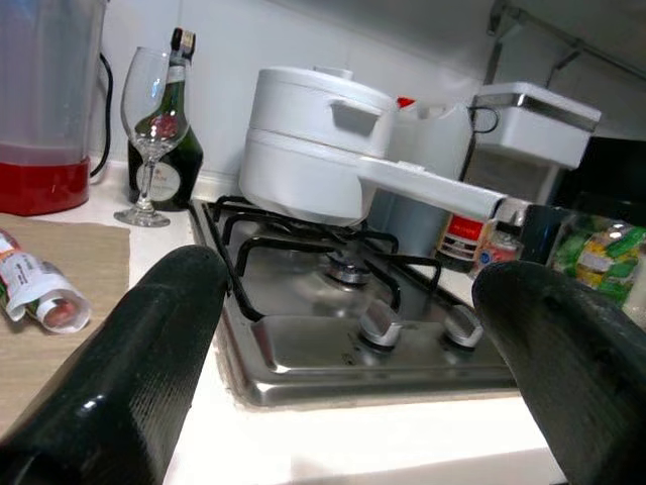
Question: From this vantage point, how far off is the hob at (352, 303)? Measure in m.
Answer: Around 0.357 meters.

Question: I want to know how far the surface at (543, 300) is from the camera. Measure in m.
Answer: Its depth is about 0.075 meters.

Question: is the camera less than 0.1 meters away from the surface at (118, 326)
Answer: yes

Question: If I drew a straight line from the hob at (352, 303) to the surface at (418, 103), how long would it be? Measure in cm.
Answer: approx 44.0 centimeters

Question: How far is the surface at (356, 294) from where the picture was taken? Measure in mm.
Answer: It's about 378 millimeters away.

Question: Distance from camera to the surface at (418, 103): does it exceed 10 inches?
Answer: yes

